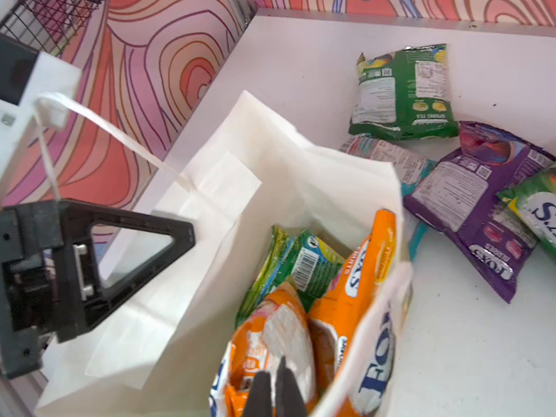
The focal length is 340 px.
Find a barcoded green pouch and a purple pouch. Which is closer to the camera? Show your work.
Barcoded green pouch: pixel (404, 90), depth ≈ 46.4 cm
Purple pouch: pixel (455, 201), depth ≈ 36.3 cm
Depths: 36.3 < 46.4
Answer: purple pouch
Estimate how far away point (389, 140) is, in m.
0.474
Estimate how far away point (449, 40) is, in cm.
51.8
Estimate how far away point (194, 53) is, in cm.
68.8
